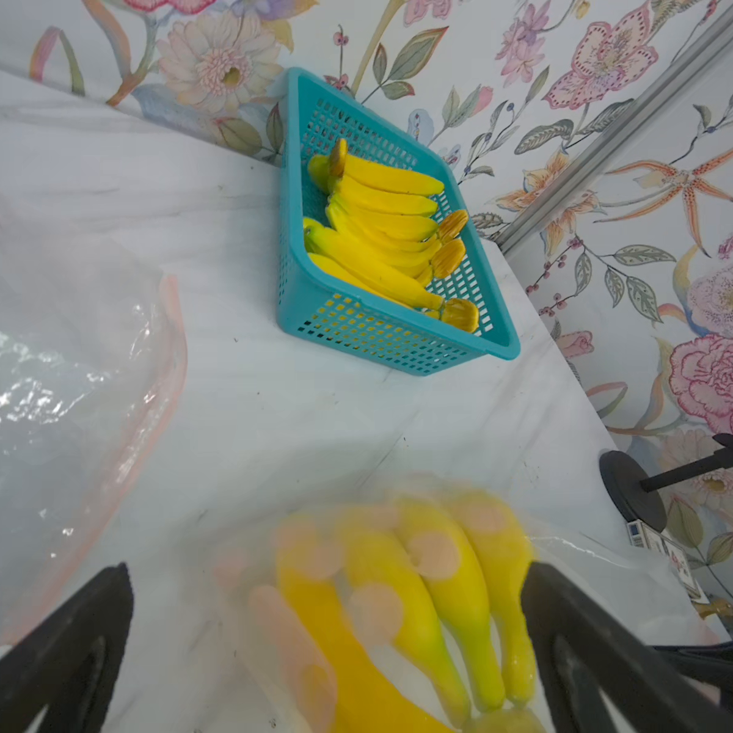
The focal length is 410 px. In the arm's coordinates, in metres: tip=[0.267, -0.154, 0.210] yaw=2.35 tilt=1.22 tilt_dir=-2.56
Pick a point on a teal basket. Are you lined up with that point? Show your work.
Teal basket: pixel (328, 311)
Spot straight below the gripper: (158, 670)
Offset right in the picture ≈ 0.068 m
Offset up in the picture ≈ 0.235 m
Picture right, in the arm's axes = (cos(yaw), sin(yaw)) = (cos(2.35), sin(2.35)) = (-0.703, 0.711)
Picture up, in the arm's axes = (-sin(yaw), cos(yaw)) = (-0.711, -0.703)
Move = offset right · picture right + offset up · picture up = 0.068 · (-0.703, 0.711) + 0.235 · (-0.711, -0.703) = (-0.215, -0.117) m
Target = tip + move = (0.267, -0.154) + (-0.215, -0.117) = (0.052, -0.271) m
Distance to move = √((-0.215)² + (-0.117)²) = 0.245 m
Lined up (within 0.02 m)? 0.245 ≥ 0.02, so no
